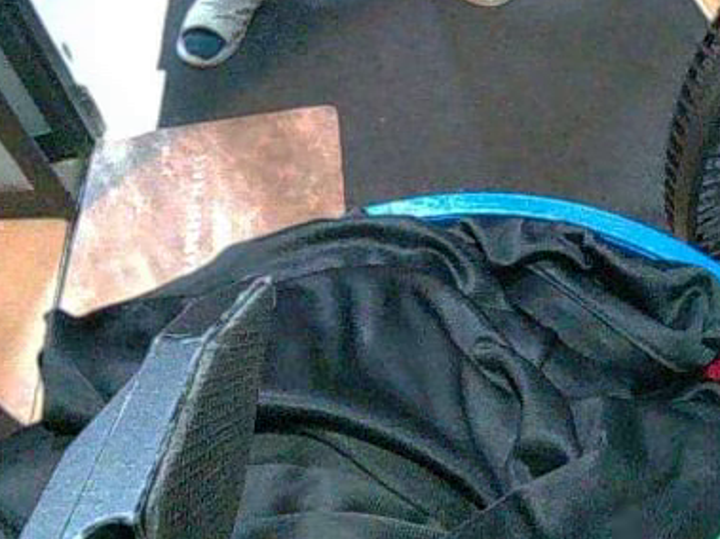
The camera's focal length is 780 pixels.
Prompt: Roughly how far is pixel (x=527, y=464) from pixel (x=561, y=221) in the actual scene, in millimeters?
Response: I get 132 mm.

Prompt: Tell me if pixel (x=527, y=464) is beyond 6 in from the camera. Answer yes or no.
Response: yes

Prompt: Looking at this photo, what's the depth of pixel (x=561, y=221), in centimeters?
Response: Around 34.7 cm.

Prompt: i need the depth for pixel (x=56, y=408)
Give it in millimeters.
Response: Close to 254 mm.

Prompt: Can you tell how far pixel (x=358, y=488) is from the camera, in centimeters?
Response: Its depth is about 23.4 cm.

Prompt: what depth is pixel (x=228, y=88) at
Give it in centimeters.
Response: Roughly 121.3 cm from the viewpoint.

